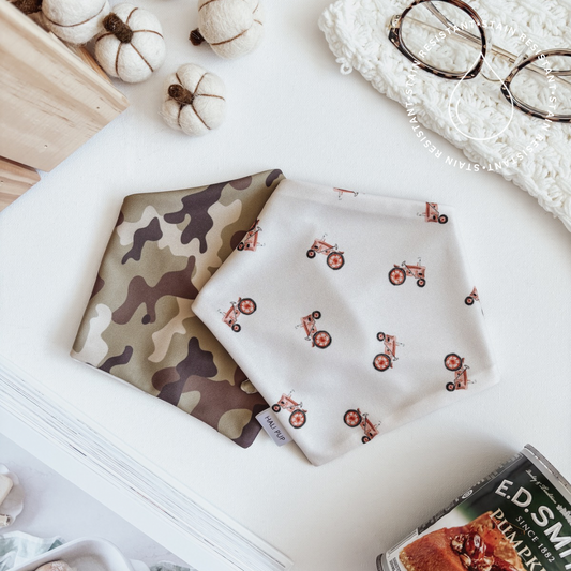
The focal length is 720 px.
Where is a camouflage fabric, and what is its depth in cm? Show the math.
Pixel: (165, 297)
Opposite edges: (171, 402), (178, 192)
Size in pixels = √((178 - 171)² + (402 - 192)²) = 210 px
Real size ≈ 13.7 cm
Depth = focal length × real size / size in pixels = 720 × 13.7 / 210 = 47.0 cm
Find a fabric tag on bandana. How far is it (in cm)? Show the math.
Pixel: (273, 427)
Opposite edges: (261, 411), (286, 444)
Size in pixels = √((286 - 261)² + (444 - 411)²) = 41 px
Real size ≈ 2.6 cm
Depth = focal length × real size / size in pixels = 720 × 2.6 / 41 = 45.7 cm
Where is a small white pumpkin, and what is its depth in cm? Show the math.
Pixel: (194, 100)
Opposite edges: (189, 63), (198, 134)
Size in pixels = √((198 - 189)² + (134 - 63)²) = 72 px
Real size ≈ 4.4 cm
Depth = focal length × real size / size in pixels = 720 × 4.4 / 72 = 44.0 cm
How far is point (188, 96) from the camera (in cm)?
44.0
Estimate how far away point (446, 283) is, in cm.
45.1
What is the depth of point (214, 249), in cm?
46.7
